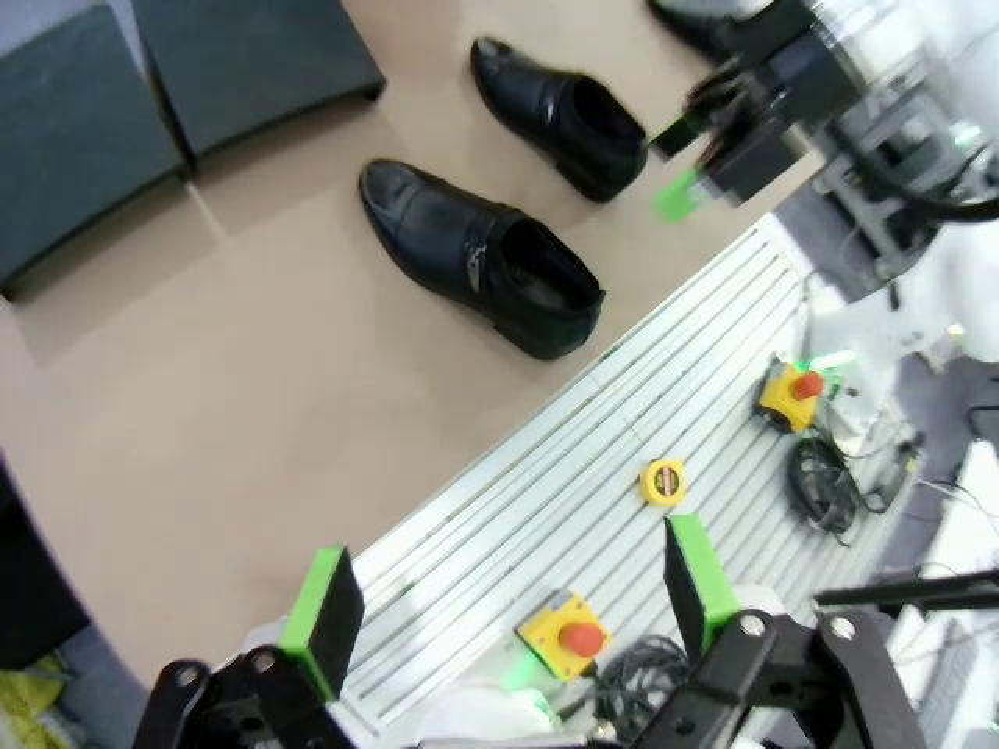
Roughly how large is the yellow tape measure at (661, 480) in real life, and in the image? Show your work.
Physical size ≈ 6.0 cm
Endpoints: (661, 459), (661, 506)
Size in the image = 506 - 459 = 47 px
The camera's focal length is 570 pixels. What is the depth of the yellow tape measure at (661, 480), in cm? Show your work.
Distance from the camera = focal length × physical size / size in the image = 570 × 6.0 / 47 = 72.8 cm
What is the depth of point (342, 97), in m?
0.506
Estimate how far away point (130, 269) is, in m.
0.450
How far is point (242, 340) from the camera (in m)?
0.472
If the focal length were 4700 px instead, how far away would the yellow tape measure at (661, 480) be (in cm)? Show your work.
Distance from the camera = focal length × physical size / size in the image = 4700 × 6.0 / 47 = 600.0 cm
